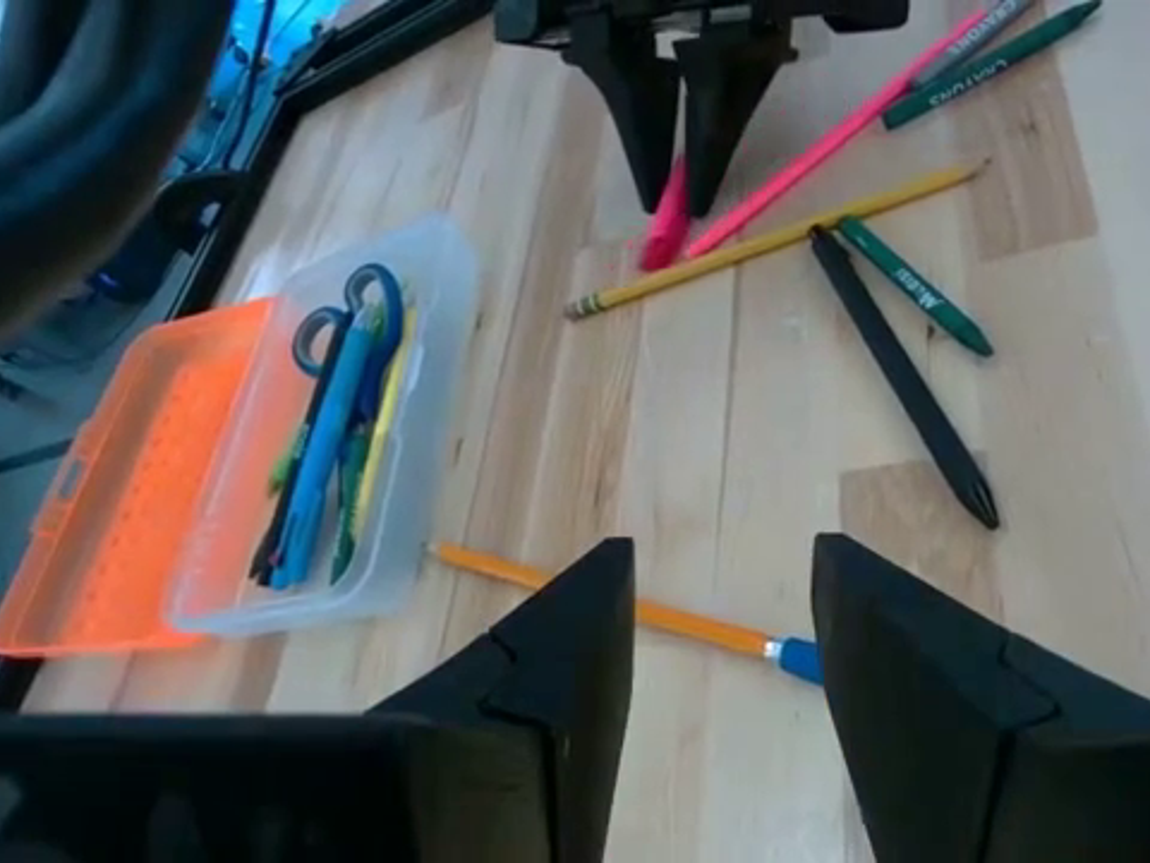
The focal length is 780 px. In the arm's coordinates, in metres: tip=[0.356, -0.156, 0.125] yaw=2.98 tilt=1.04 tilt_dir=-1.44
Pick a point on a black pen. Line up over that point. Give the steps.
Black pen: pixel (904, 382)
Where the gripper would land: (917, 771)
Error right in the picture: about 0.020 m
Error up in the picture: about 0.117 m
Picture right, in the arm's axes = (cos(yaw), sin(yaw)) = (cos(2.98), sin(2.98)) = (-0.987, 0.161)
Picture up, in the arm's axes = (-sin(yaw), cos(yaw)) = (-0.161, -0.987)
Move = error right * picture right + error up * picture up = 0.020 * (-0.987, 0.161) + 0.117 * (-0.161, -0.987) = (-0.039, -0.112) m
Target = tip + move = (0.356, -0.156) + (-0.039, -0.112) = (0.317, -0.268) m
Length of the move = sqrt((-0.039)^2 + (-0.112)^2) = 0.119 m
Lined up before the move (within 0.02 m)? 0.119 >= 0.02, so no
